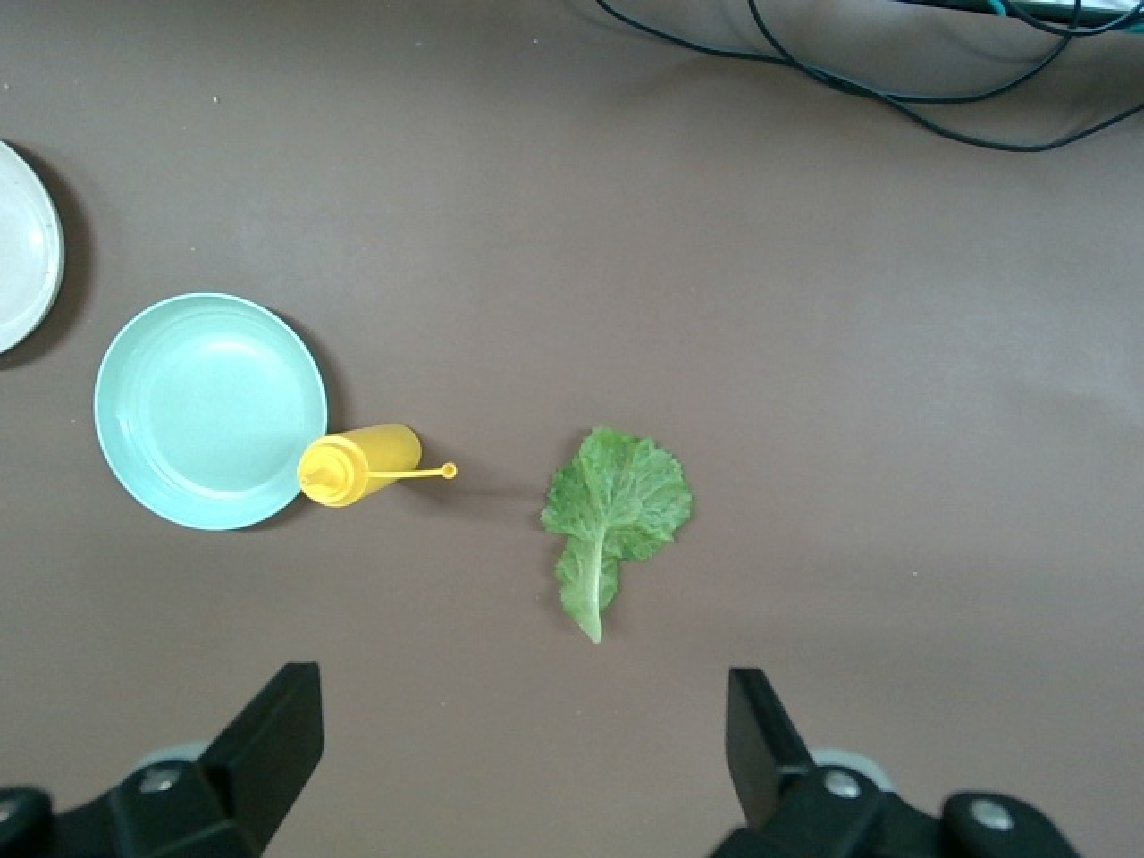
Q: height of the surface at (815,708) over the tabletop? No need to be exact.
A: 0 in
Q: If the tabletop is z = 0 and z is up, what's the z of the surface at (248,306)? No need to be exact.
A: 1 in
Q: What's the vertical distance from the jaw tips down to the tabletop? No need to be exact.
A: 17 in
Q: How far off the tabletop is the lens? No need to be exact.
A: 23 in
